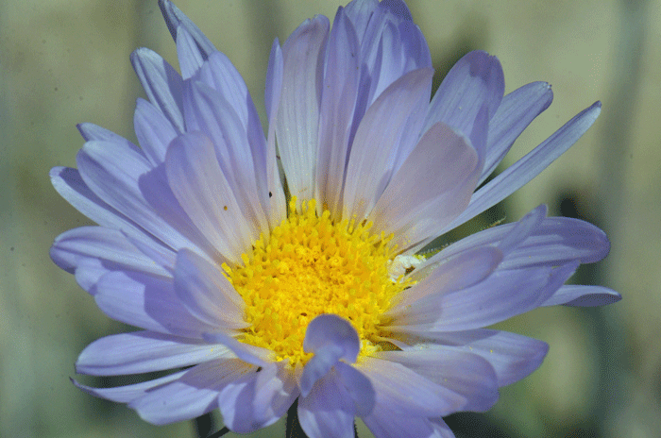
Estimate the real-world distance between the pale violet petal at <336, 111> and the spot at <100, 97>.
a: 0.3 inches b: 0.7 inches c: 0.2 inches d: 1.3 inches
d

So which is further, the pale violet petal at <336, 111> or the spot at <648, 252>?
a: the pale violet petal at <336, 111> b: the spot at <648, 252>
b

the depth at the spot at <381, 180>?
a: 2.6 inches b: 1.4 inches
a

